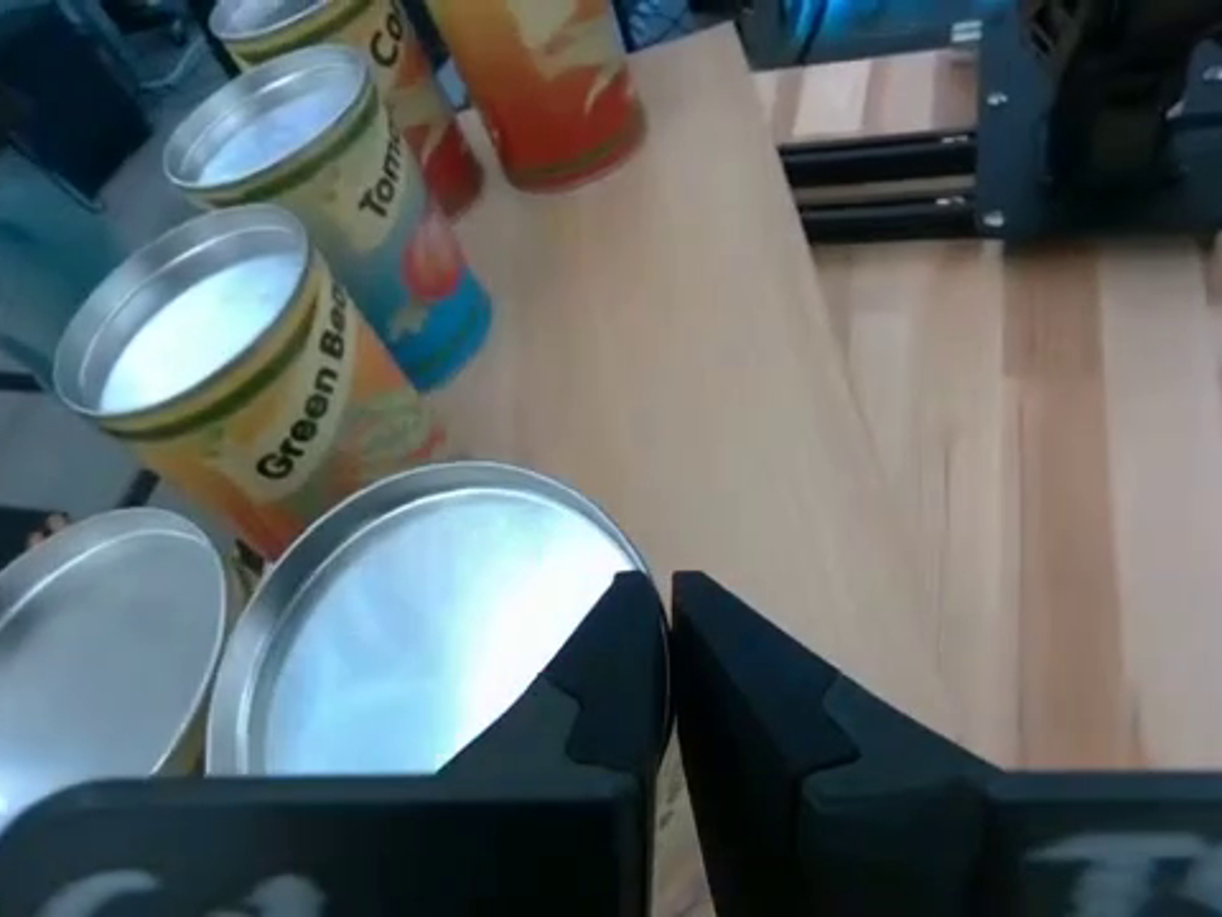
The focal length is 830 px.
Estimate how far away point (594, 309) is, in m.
0.277
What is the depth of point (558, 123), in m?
0.299
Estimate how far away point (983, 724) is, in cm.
30.4
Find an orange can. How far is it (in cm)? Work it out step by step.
Position in the image: (540, 59)
Edge pixels: (475, 101), (625, 51)
Apparent size = sqrt((625 - 475)**2 + (101 - 51)**2) = 158 px
Actual size ~ 5.7 cm
Distance = focal length * actual size / apparent size = 830 * 5.7 / 158 = 29.9 cm
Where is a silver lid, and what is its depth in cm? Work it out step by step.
Position in the image: (268, 113)
Edge pixels: (166, 174), (360, 58)
Apparent size = sqrt((360 - 166)**2 + (174 - 58)**2) = 226 px
Actual size ~ 6.6 cm
Distance = focal length * actual size / apparent size = 830 * 6.6 / 226 = 24.2 cm
